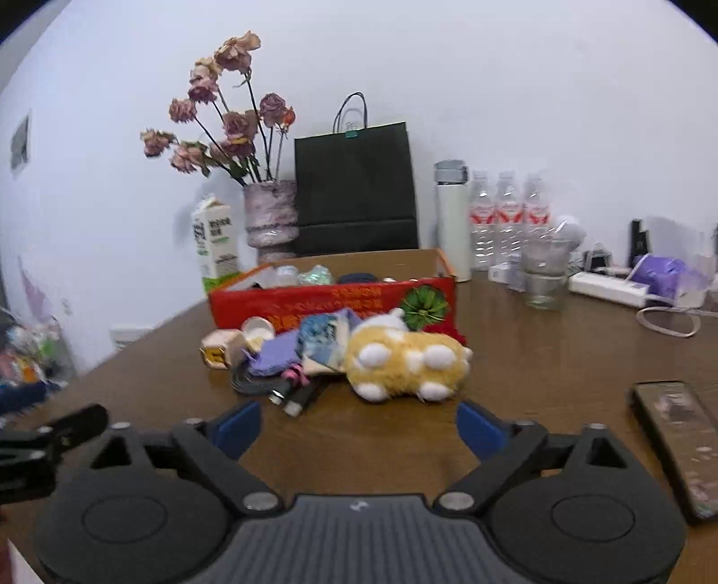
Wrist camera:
<question>What's your best estimate of how long the plush toy at <404, 361> is?</question>
<answer>10.0 centimeters.</answer>
<question>Depth reading at the plush toy at <404, 361>?</question>
<answer>25.7 centimeters.</answer>
<question>How wide is the plush toy at <404, 361>, so I know how far to open the claw?</question>
<answer>6.4 centimeters.</answer>
